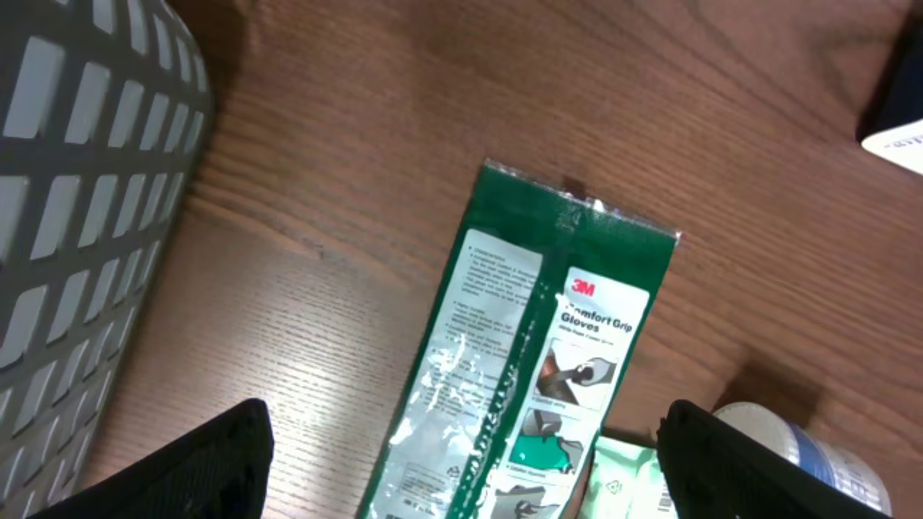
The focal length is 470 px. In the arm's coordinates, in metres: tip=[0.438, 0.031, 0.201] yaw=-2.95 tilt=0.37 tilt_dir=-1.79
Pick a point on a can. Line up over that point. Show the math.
Can: pixel (828, 462)
Spot straight below the gripper: (413, 274)
Gap right in the image ≈ 0.252 m
Gap up in the image ≈ -0.110 m
Image right, in the arm's axes = (cos(yaw), sin(yaw)) = (cos(-2.95), sin(-2.95)) = (-0.982, -0.190)
Image up, in the arm's axes = (-sin(yaw), cos(yaw)) = (0.190, -0.982)
Move = gap right × image right + gap up × image up = 0.252 × (-0.982, -0.190) + (-0.110) × (0.190, -0.982) = (-0.268, 0.060) m
Target = tip + move = (0.438, 0.031) + (-0.268, 0.060) = (0.170, 0.091) m
Length of the move = √((-0.268)² + 0.060²) = 0.275 m
Lined up before the move (within 0.02 m)? 0.275 ≥ 0.02, so no
